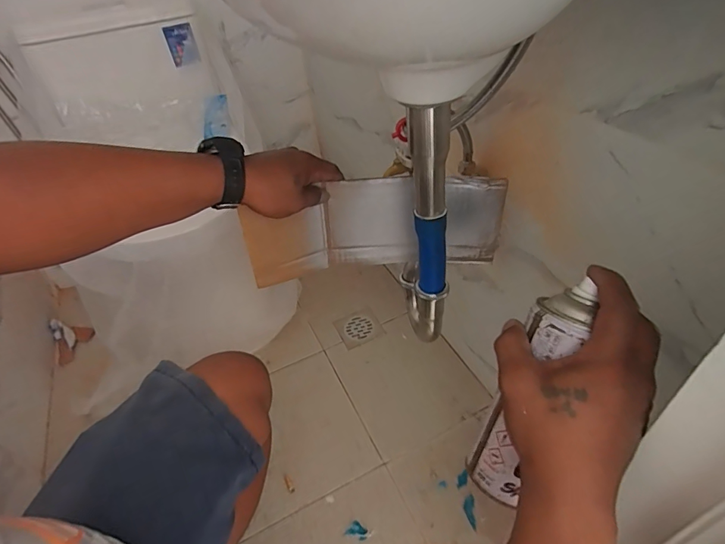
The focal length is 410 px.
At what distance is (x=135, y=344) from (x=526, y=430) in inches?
33.42

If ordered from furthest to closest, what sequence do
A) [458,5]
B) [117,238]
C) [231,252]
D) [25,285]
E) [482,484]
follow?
[25,285], [231,252], [117,238], [482,484], [458,5]

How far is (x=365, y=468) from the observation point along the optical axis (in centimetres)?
75.6

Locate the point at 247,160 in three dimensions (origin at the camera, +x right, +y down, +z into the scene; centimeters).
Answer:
(-11.9, -11.6, 42.3)

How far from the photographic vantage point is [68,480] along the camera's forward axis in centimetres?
40.7

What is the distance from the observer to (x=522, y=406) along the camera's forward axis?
0.268 meters

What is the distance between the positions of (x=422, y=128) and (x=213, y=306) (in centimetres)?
62.5

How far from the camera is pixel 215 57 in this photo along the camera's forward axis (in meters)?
0.919

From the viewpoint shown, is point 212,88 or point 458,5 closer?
point 458,5

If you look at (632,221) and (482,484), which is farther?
(632,221)

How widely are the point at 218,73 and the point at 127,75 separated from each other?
183 mm

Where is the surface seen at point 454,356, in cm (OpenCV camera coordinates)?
(20.0, 18.5, 88.9)

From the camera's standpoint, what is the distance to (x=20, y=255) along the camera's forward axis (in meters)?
0.310

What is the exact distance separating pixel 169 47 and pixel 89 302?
1.858ft

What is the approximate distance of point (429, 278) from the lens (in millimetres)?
494

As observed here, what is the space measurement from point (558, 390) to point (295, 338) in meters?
0.803

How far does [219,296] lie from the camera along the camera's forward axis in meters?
0.817

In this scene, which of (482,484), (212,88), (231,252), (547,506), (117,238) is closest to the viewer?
(547,506)

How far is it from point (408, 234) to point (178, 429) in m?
0.361

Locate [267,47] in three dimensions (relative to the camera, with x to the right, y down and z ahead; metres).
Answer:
(-0.254, -0.599, 1.091)

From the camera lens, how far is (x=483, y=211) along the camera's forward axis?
0.506m

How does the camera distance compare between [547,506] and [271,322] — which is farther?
[271,322]

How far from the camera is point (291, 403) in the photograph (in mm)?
864
